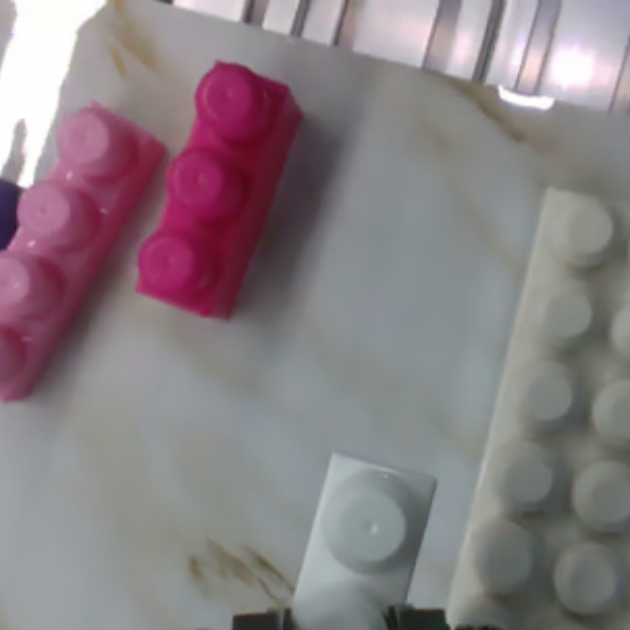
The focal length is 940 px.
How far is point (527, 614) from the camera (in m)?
0.359
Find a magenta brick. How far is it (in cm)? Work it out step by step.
Position in the image: (221, 188)
Edge pixels: (178, 305), (259, 76)
Span in pixels = sqrt((259 - 178)**2 + (305 - 76)**2) = 243 px
Real span ~ 8.9 cm
Distance = focal length * real span / span in pixels = 940 * 8.9 / 243 = 34.4 cm
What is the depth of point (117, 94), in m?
0.400
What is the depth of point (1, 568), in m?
0.409
